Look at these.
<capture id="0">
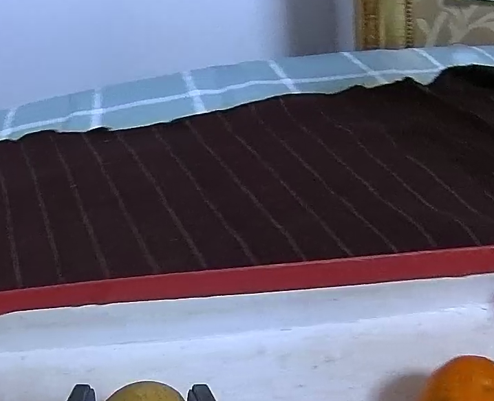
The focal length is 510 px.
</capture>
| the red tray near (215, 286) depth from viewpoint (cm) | 21.1 |
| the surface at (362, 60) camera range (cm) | 52.8 |
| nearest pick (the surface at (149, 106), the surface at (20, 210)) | surface at (20, 210) |
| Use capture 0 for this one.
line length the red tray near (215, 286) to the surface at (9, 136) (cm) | 30.9 |
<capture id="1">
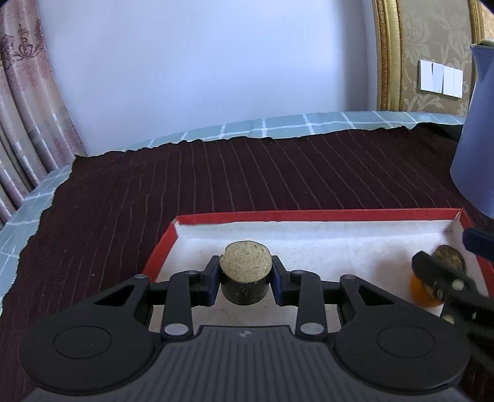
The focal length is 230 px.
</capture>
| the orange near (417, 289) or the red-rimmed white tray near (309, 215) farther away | red-rimmed white tray |
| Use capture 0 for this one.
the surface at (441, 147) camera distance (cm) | 36.1 |
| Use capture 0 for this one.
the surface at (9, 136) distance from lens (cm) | 42.8 |
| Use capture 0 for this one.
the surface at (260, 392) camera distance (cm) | 19.7 |
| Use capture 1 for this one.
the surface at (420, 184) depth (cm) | 24.9 |
